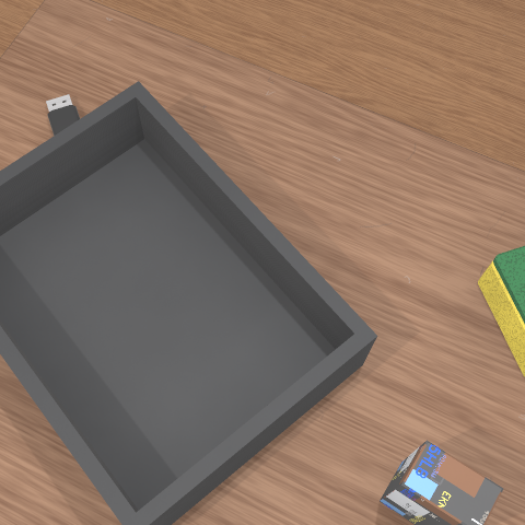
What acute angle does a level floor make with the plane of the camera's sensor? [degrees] 24°.
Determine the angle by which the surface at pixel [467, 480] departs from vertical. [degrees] 90°.
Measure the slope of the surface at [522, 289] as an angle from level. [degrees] 1°.
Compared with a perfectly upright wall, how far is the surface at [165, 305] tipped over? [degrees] 90°.
